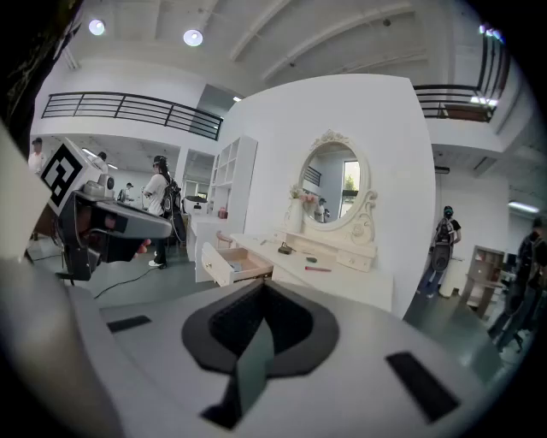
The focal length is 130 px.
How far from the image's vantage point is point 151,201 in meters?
1.32

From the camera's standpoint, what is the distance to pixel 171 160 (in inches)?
129.45

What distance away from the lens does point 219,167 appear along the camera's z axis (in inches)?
76.36

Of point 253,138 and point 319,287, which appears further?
point 253,138

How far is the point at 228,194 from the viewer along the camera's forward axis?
2160 millimetres

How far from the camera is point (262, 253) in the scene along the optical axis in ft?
2.12

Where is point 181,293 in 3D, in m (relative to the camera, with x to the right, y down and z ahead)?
(-0.900, 0.782, 1.093)

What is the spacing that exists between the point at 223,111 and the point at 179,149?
1.85 m

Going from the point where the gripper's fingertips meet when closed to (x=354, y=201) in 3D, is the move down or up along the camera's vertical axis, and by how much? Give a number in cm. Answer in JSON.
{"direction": "up", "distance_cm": 16.1}

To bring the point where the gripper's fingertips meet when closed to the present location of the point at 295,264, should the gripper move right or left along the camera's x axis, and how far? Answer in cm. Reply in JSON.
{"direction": "right", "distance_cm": 13.0}

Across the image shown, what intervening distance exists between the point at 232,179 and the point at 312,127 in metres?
1.02

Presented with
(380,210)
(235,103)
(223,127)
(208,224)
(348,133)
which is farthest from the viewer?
(223,127)

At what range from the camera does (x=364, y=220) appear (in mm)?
628

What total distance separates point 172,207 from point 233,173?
914 millimetres

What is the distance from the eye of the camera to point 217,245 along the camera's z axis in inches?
56.77

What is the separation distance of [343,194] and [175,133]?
3848 mm

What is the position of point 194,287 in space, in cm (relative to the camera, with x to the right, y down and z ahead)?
(-83.6, 78.5, 125.8)

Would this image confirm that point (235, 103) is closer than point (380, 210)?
No

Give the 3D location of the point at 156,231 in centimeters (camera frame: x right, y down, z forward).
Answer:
(-14.8, 1.6, 14.1)

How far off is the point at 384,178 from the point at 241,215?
4.784 ft

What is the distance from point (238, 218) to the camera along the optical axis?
5.243ft

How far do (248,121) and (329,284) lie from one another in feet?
8.17

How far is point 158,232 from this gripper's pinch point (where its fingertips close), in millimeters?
149

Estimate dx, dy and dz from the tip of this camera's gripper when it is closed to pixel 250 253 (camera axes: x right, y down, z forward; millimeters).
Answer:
(-108, 182, 753)

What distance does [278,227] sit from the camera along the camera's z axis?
43.83 inches

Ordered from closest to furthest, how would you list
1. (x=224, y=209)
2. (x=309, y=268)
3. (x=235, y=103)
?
(x=309, y=268), (x=224, y=209), (x=235, y=103)
